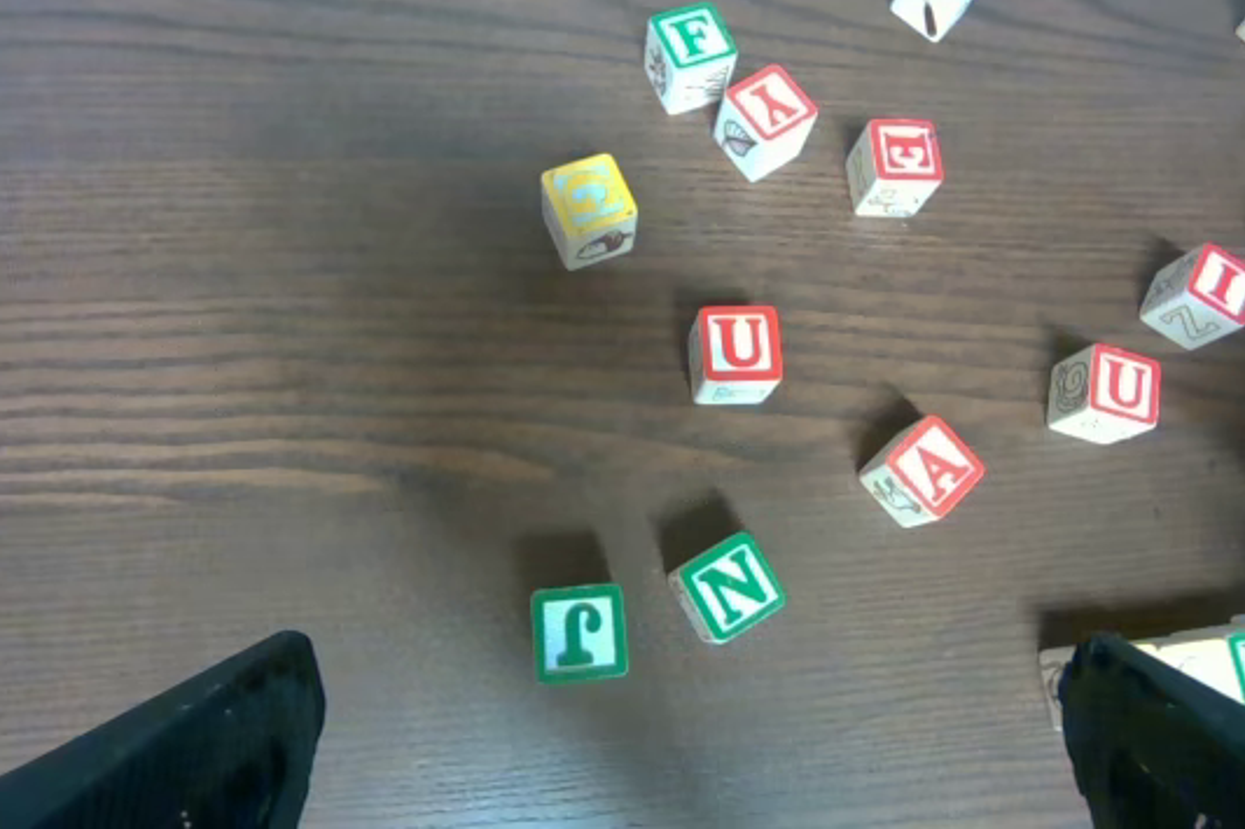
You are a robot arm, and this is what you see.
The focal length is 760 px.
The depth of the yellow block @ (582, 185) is 296 mm.
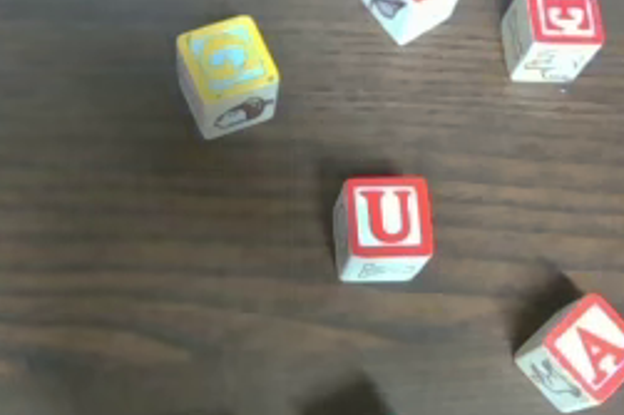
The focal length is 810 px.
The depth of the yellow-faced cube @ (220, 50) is 297 mm.
